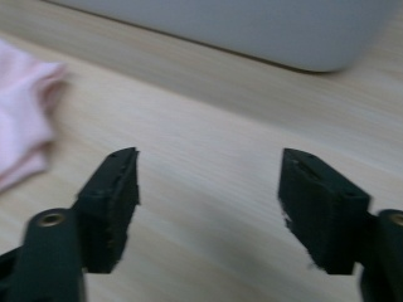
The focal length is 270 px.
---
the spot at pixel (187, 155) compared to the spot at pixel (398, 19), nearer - the spot at pixel (187, 155)
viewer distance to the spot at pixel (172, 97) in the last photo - 0.173 m
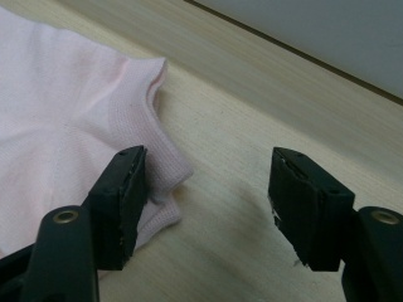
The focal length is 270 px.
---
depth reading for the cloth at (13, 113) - 0.103 m
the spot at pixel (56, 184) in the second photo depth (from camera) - 0.094 m
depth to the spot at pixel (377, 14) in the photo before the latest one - 0.132 m
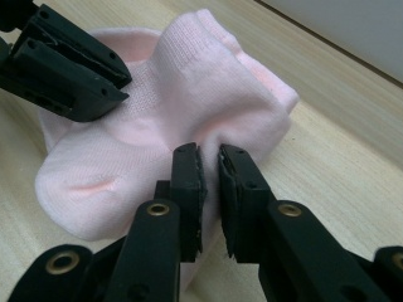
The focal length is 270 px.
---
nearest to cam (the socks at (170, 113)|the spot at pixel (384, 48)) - the socks at (170, 113)
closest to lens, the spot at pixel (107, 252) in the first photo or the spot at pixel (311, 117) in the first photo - the spot at pixel (107, 252) in the first photo
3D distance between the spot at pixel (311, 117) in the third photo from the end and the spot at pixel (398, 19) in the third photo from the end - 0.108 m
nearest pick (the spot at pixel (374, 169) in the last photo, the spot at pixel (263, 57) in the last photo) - the spot at pixel (374, 169) in the last photo
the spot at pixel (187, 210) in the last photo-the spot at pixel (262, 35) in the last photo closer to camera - the spot at pixel (187, 210) in the last photo
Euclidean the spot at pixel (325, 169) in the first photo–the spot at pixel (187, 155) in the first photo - 0.083 m
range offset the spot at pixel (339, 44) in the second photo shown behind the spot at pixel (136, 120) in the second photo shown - 0.036 m
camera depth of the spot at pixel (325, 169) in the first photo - 0.084 m
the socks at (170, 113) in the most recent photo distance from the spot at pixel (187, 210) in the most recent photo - 0.040 m
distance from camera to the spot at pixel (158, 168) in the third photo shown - 0.090 m
